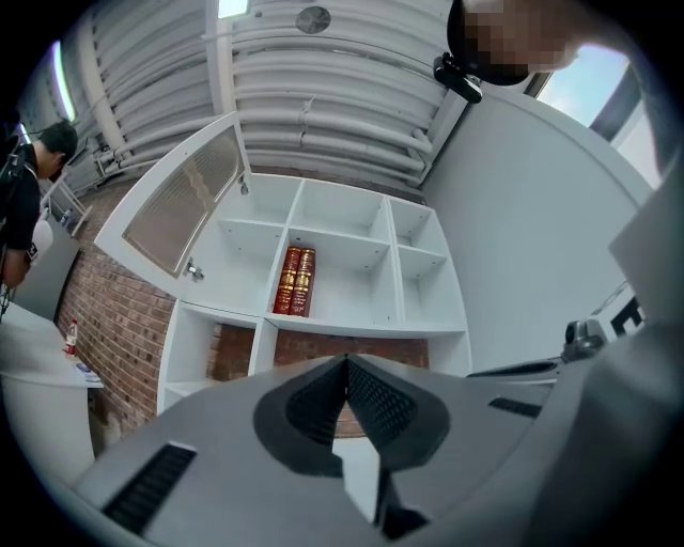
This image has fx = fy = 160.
Order the point at column 476, row 161 and the point at column 442, row 308 by distance to the camera: which is closest? -> point at column 442, row 308
Tell me how far into the scene the point at column 462, row 170 sits, measured from the camera. (Unit: inches) Roughly is fine. Number only. -> 36
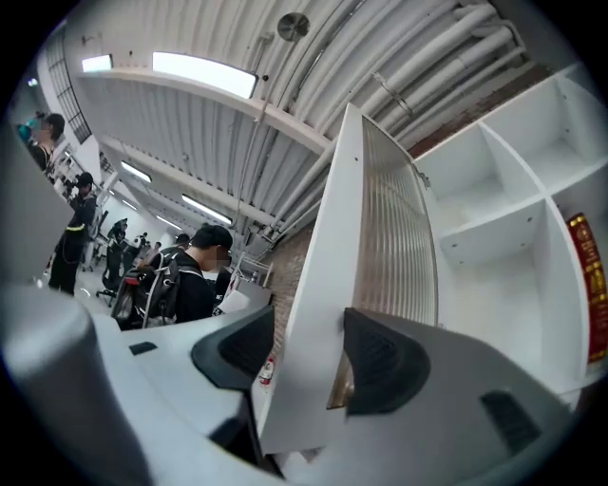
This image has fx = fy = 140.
Order the point at column 370, row 296 and the point at column 262, row 158 by distance to the camera: which is closest? -> point at column 370, row 296
Tell me how far into the scene the point at column 194, row 309 sits, measured from the camera. (Unit: inches) Roughly is fine. Number only. -> 18
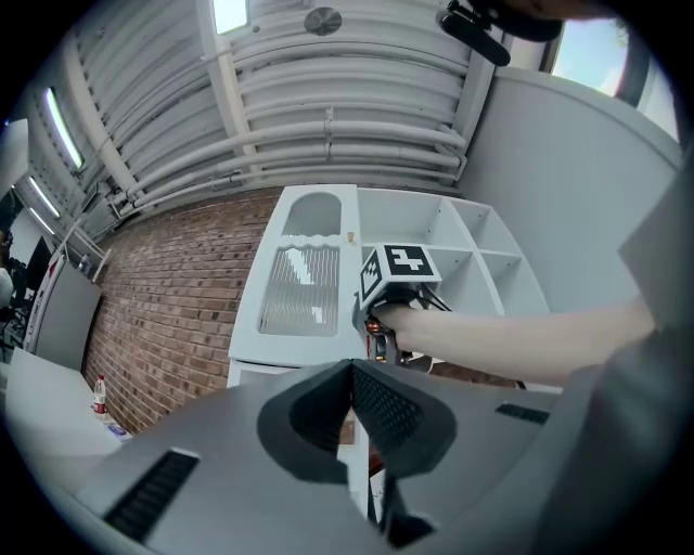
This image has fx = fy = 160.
Order the point at column 410, row 363 and the point at column 452, row 292 by distance to the camera: which is closest? -> point at column 410, row 363
Tell me how far into the scene the point at column 256, row 324 sits, measured from the camera. (Unit: inches) Roughly is fine. Number only. -> 13
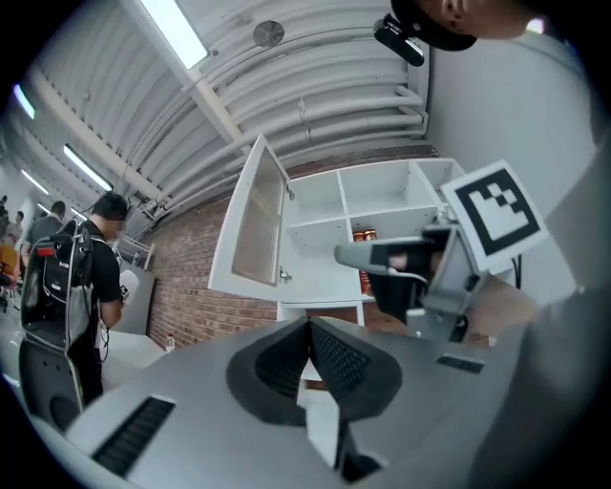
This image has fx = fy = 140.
Order the point at column 332, row 160 and the point at column 352, row 199 by distance to the camera: which is closest? -> point at column 352, row 199
Tell me how far into the scene the point at column 399, row 200 sits, measured from the camera. (Unit: inches) Roughly is fine. Number only. -> 31
